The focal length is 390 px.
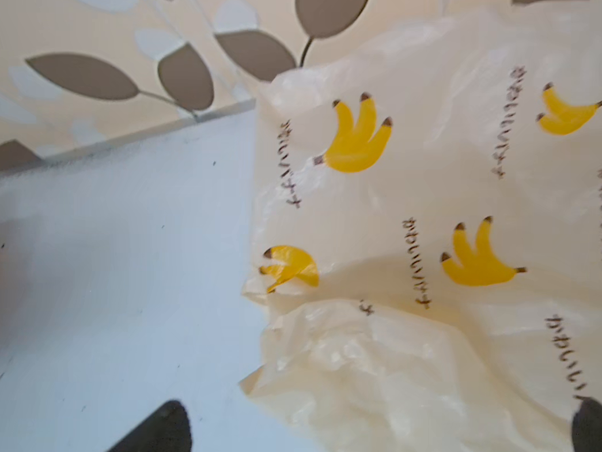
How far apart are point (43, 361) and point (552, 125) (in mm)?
536

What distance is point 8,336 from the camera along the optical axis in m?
0.506

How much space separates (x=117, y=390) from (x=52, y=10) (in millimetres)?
356

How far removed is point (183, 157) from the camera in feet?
1.721

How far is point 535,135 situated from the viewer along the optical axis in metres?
0.284

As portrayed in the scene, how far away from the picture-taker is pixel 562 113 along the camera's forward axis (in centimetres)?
27.3

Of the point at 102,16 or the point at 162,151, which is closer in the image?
the point at 102,16

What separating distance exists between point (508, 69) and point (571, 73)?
0.048 metres

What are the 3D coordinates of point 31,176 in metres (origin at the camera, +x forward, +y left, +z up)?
(0.646, 0.379, 0.070)

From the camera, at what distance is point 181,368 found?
1.270ft

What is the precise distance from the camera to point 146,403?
387 mm

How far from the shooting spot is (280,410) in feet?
0.999

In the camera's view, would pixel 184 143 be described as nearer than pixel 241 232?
No

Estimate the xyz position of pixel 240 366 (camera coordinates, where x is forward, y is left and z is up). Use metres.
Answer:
(0.360, 0.048, -0.113)

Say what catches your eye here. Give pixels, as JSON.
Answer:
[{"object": "bag", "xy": [473, 200]}]

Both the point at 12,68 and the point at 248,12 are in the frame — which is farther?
the point at 12,68

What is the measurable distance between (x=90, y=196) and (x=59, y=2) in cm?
22.1

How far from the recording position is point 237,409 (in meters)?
0.344
